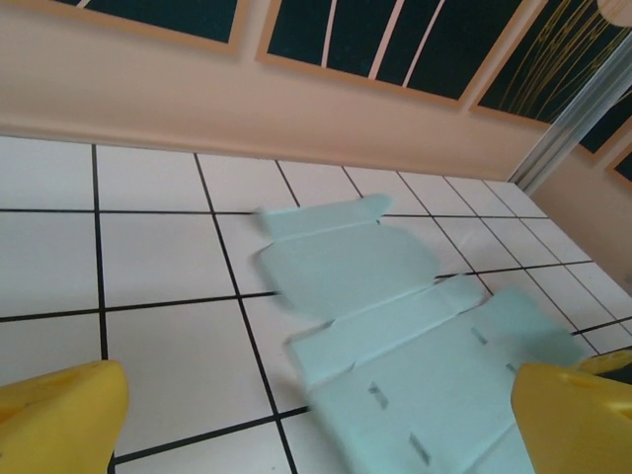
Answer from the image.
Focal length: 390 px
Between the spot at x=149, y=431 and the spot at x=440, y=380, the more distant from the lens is the spot at x=440, y=380.
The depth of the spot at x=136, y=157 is 15.6 in.
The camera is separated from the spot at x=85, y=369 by 3.3 in.
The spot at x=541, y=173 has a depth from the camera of 29.3 in.
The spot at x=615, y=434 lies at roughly 2.5 in from the camera.
